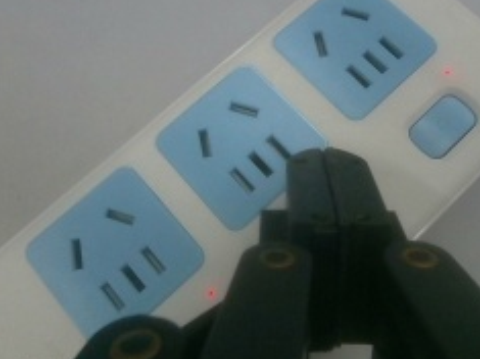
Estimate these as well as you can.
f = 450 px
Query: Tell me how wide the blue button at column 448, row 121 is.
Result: 1.1 cm
